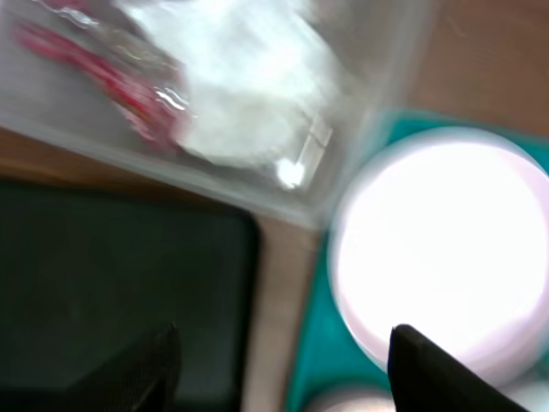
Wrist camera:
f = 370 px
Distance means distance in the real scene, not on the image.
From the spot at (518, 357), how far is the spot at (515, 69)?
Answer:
23cm.
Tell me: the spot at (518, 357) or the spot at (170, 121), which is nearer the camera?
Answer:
The spot at (170, 121).
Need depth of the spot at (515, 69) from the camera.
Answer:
28cm.
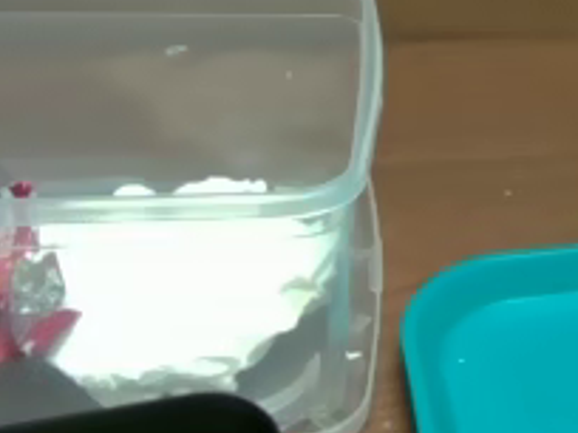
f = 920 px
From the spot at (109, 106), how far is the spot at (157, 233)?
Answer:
19cm.
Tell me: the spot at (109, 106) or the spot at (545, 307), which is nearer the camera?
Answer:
The spot at (545, 307).
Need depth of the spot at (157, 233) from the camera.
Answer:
27cm.
